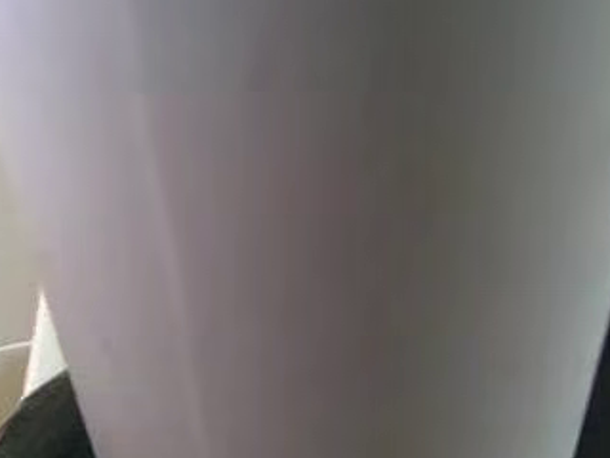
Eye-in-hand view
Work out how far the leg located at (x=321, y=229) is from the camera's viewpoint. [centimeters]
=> Somewhere near 4.9 centimeters.
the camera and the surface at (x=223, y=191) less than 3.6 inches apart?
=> yes
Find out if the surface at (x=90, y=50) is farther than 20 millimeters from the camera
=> yes
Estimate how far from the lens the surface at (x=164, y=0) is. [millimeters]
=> Roughly 44 millimeters from the viewpoint.
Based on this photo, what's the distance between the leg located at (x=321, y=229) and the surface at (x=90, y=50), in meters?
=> I'd say 0.017 meters.
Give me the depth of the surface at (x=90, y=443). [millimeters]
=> 65 millimeters from the camera.
